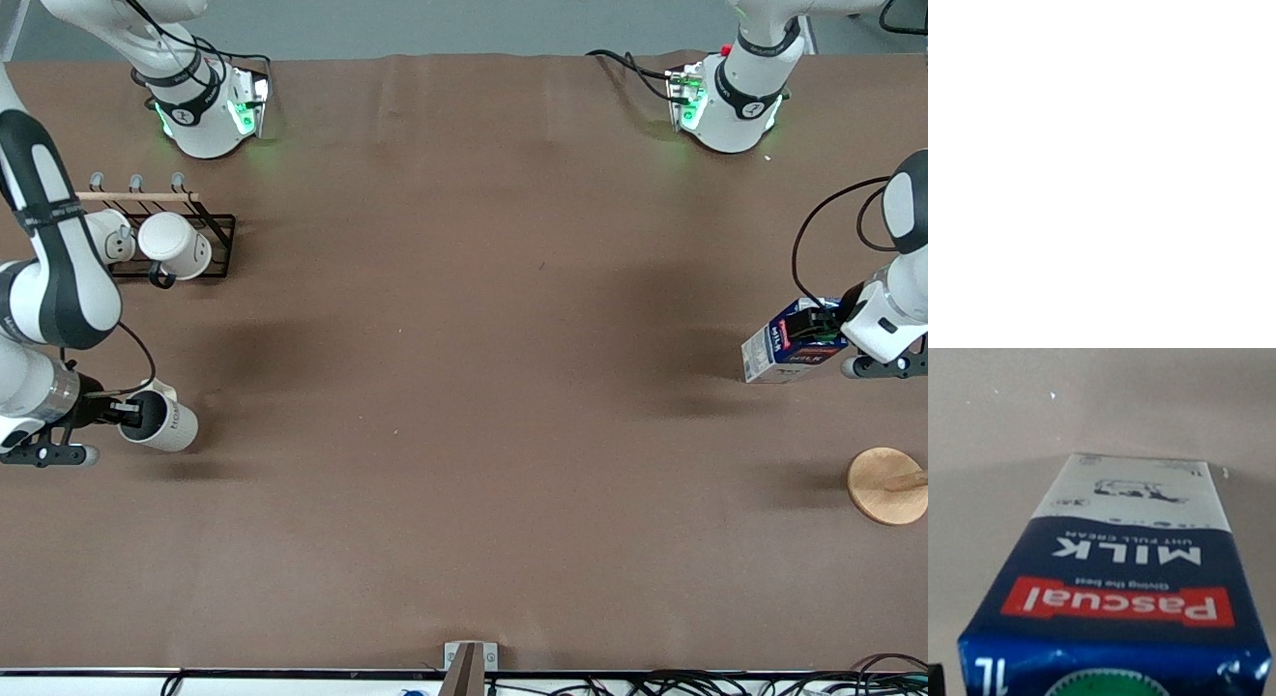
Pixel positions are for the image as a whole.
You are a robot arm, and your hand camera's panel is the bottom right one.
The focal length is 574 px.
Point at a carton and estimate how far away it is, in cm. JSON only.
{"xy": [1123, 581], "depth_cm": 16.2}
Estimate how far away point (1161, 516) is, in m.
0.214
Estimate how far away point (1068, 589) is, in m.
0.154
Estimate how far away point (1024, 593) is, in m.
0.150
